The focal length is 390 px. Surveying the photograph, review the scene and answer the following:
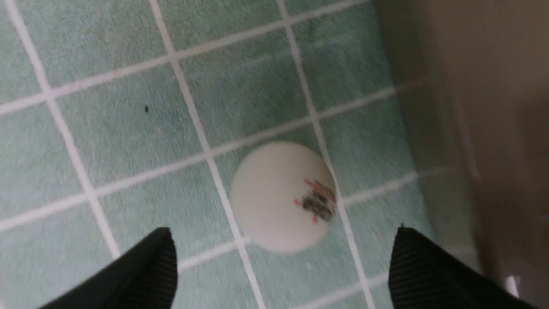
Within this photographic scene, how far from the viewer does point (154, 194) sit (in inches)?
6.19

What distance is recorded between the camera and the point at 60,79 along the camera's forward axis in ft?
0.480

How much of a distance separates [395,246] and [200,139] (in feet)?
0.284

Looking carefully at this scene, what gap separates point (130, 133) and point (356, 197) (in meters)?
0.100

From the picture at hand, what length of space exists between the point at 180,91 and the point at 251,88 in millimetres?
28

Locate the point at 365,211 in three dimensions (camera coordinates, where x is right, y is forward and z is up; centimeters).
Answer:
(4.0, 17.5, -2.4)

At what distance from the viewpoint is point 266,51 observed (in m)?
0.159

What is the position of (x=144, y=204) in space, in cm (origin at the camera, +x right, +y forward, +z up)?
(-5.3, 15.7, -1.8)

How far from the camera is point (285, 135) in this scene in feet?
0.541

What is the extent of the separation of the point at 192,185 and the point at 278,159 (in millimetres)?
45

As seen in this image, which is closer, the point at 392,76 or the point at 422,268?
the point at 422,268

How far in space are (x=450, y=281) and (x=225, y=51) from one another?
0.381 feet

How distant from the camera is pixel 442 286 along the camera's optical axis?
8.6 cm

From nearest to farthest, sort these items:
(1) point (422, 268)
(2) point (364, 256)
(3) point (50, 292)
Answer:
(1) point (422, 268)
(3) point (50, 292)
(2) point (364, 256)

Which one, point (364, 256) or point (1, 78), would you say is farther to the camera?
point (364, 256)

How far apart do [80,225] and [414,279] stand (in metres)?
0.125

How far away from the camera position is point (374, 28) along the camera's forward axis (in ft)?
0.546

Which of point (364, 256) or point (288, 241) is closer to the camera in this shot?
point (288, 241)

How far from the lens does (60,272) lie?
6.05 inches

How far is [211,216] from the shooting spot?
16.3 centimetres

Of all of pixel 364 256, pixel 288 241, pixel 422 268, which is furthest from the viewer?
pixel 364 256

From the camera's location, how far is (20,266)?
15.1 centimetres

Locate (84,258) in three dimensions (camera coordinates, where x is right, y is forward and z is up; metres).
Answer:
(-0.076, 0.155, -0.039)
